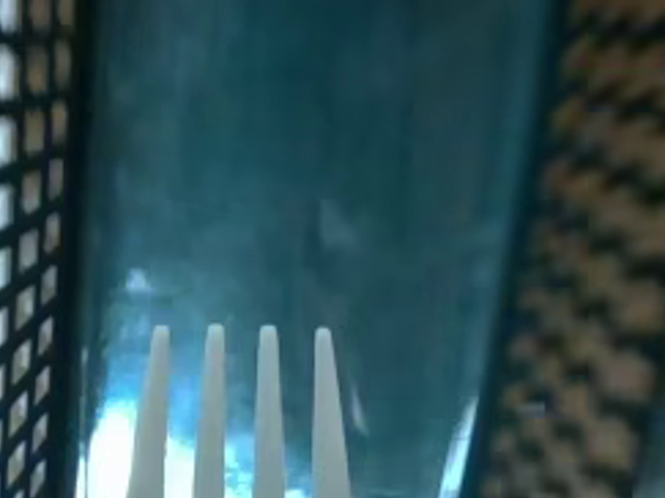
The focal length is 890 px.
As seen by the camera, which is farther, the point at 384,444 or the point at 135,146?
the point at 384,444

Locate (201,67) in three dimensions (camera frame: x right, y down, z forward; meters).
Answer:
(-0.030, -0.041, 0.200)

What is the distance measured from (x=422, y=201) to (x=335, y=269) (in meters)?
0.026

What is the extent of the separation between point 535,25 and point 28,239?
11.8 cm

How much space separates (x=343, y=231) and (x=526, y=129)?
1.86 inches

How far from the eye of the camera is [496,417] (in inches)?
8.66

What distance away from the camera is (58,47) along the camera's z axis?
0.568ft

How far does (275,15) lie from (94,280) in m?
0.075

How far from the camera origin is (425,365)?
0.222 metres

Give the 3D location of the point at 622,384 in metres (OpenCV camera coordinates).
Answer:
(0.053, 0.025, 0.173)

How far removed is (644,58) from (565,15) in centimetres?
3.2

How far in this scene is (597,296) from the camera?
0.602 ft

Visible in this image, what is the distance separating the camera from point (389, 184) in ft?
0.688

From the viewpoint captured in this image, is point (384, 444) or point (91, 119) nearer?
point (91, 119)

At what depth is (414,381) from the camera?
223 millimetres

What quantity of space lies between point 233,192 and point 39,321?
54mm

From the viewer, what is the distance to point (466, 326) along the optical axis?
21.9 cm

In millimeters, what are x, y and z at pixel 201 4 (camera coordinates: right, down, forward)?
(-30, -55, 197)

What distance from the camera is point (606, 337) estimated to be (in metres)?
0.180

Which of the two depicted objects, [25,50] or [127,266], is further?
[127,266]

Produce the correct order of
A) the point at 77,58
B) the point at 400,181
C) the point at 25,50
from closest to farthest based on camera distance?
the point at 25,50, the point at 77,58, the point at 400,181

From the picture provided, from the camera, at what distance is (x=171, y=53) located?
19.9 cm

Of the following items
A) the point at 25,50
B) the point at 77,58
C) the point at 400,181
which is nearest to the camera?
the point at 25,50
